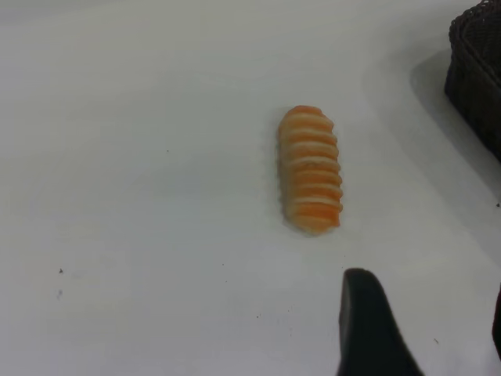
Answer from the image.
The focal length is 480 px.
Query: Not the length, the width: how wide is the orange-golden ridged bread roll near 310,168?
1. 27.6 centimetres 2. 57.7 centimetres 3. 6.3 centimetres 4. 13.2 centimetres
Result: 3
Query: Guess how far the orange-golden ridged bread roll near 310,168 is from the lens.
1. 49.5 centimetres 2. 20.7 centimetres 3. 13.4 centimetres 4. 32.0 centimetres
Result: 1
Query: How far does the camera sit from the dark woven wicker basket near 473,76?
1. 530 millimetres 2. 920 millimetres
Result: 1
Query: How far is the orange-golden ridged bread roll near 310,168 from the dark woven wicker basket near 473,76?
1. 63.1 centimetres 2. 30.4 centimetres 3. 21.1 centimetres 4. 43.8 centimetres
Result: 3
